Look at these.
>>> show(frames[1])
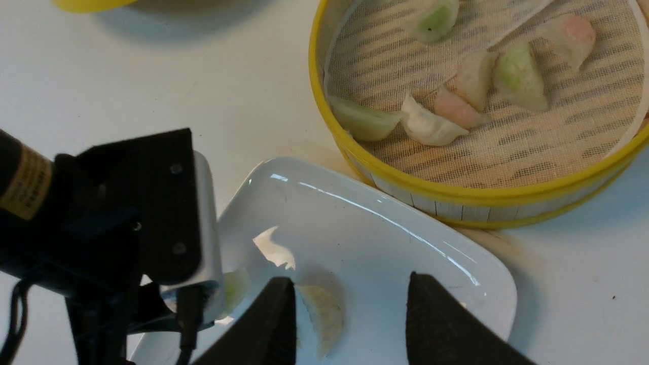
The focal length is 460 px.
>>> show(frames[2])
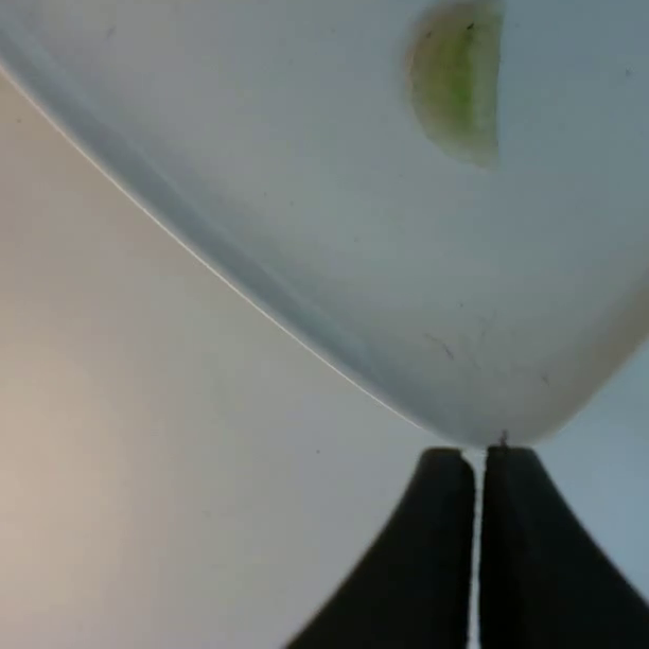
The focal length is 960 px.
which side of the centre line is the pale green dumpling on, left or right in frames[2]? Right.
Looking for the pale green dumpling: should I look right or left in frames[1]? Right.
